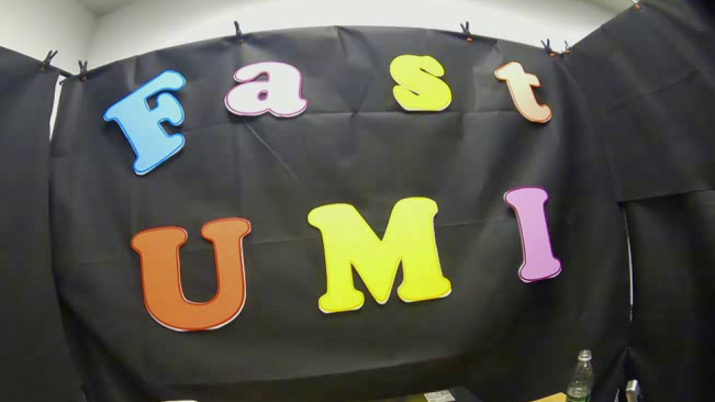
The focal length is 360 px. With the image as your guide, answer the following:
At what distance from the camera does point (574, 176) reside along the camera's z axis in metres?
0.967

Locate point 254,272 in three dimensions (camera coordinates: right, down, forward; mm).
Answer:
(-229, 177, 736)

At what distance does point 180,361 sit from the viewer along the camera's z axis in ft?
2.068

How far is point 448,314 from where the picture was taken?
76.3cm

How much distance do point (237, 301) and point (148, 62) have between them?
86.8 centimetres

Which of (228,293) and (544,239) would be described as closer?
(228,293)

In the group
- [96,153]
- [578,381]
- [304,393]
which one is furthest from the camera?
[96,153]

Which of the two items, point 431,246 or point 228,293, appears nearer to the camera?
point 228,293

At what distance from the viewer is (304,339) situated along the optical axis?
0.694 metres

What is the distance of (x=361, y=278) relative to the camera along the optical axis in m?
0.769

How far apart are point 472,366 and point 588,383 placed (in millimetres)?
313

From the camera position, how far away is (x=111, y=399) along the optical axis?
583mm

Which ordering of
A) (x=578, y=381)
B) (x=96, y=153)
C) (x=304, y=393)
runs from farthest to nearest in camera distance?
(x=96, y=153) → (x=304, y=393) → (x=578, y=381)

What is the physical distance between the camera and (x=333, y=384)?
0.663 metres

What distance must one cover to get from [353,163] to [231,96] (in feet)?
1.271

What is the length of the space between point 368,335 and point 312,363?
0.143m

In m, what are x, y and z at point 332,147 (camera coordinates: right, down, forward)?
(-0.059, -0.153, 0.870)

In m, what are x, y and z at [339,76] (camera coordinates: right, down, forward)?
(-0.035, -0.406, 0.940)

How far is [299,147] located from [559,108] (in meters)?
0.889

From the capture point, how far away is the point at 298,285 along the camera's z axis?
740mm

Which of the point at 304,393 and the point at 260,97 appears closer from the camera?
the point at 304,393

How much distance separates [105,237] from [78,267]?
11.7cm

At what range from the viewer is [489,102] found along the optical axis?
1005mm
